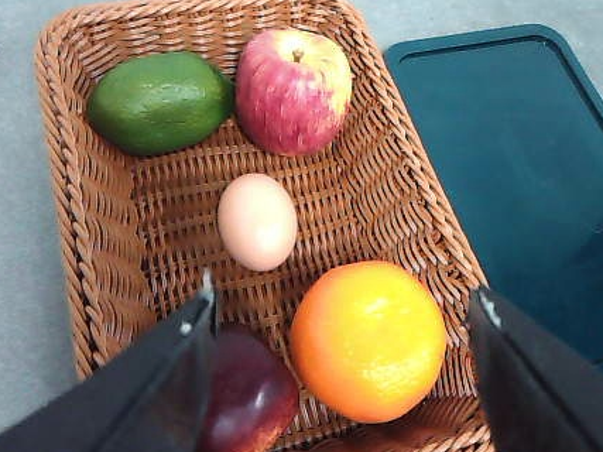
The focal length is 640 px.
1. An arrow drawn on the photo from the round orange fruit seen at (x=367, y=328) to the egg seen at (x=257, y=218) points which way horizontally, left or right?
left
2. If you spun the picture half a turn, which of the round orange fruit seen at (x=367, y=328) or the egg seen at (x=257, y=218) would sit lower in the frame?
the egg
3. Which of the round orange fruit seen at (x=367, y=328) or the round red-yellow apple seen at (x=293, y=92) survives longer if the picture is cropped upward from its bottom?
the round red-yellow apple
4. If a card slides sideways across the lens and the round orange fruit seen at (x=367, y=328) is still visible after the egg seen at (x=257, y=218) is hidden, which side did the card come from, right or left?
left
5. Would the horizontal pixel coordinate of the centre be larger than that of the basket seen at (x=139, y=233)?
yes
